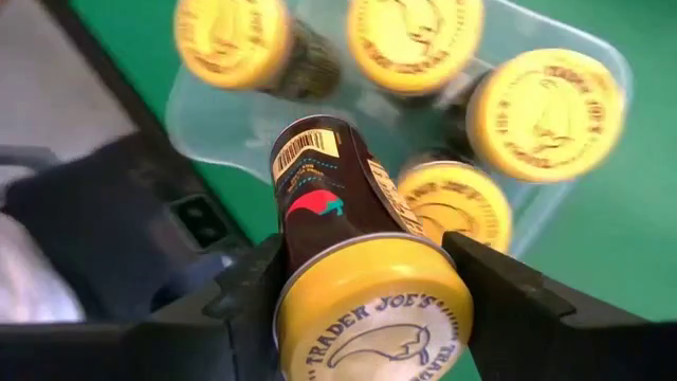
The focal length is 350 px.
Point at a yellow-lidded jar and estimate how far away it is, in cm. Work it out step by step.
Position in the image: (415, 37)
Edge pixels: (349, 48), (476, 48)
Apparent size = 476 - 349 = 127 px
Real size ≈ 4.7 cm
Distance = focal length · real size / apparent size = 350 · 4.7 / 127 = 13.0 cm
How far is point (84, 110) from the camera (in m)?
0.305
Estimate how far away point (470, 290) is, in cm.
8.6
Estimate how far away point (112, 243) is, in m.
0.274
